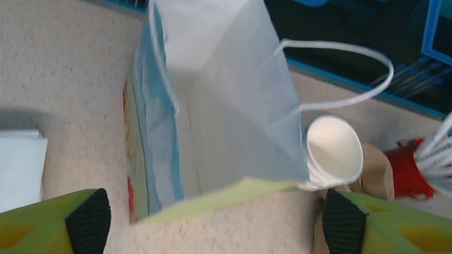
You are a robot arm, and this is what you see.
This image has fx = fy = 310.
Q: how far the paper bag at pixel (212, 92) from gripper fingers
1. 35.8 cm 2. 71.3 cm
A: 1
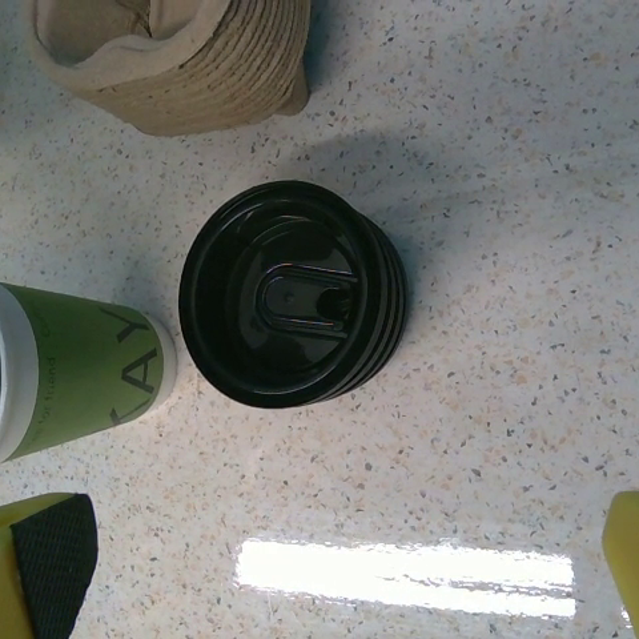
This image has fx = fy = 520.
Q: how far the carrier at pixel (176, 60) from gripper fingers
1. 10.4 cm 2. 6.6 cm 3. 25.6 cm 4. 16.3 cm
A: 4
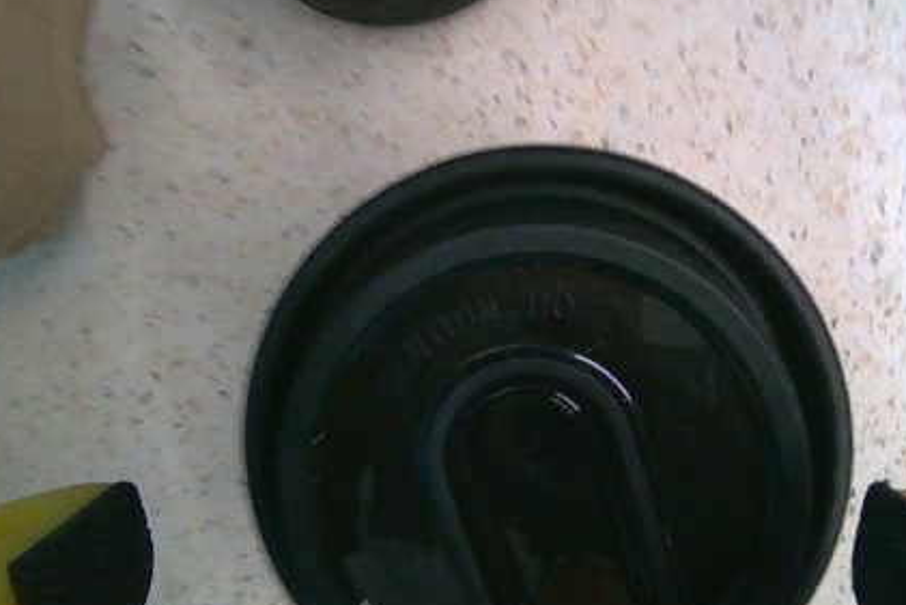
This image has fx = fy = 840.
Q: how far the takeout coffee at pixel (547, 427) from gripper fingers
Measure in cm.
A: 2.0 cm
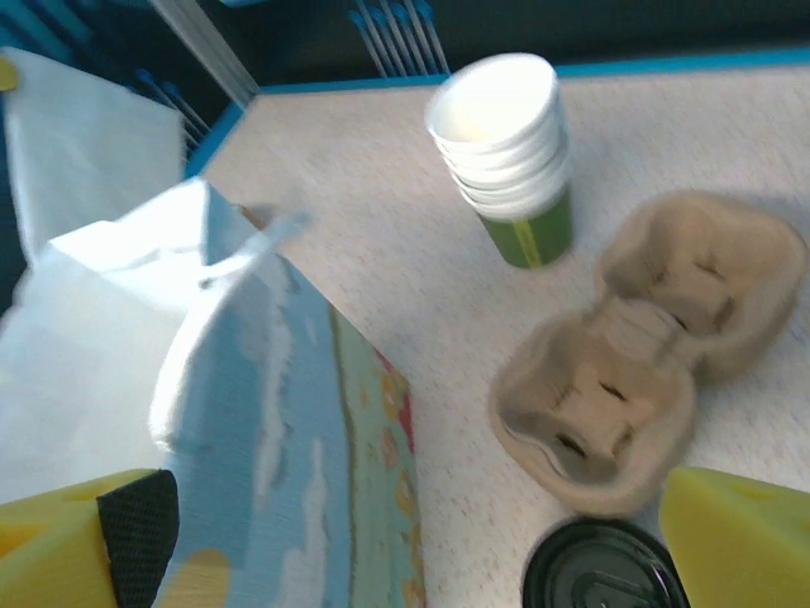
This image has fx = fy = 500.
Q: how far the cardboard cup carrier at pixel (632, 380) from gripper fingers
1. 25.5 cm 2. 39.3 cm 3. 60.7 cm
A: 1
